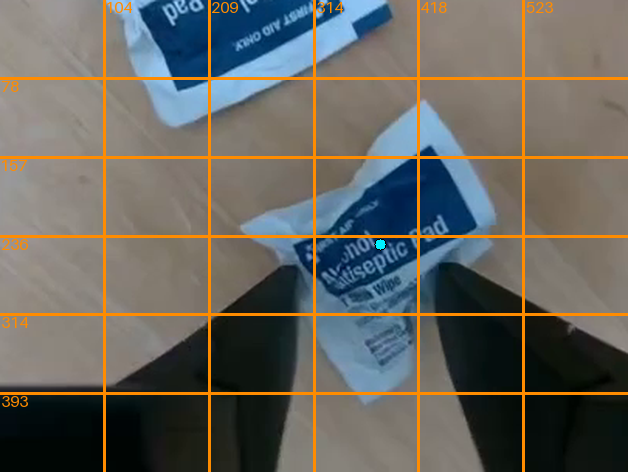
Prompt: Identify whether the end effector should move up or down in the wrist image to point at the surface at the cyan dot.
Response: up

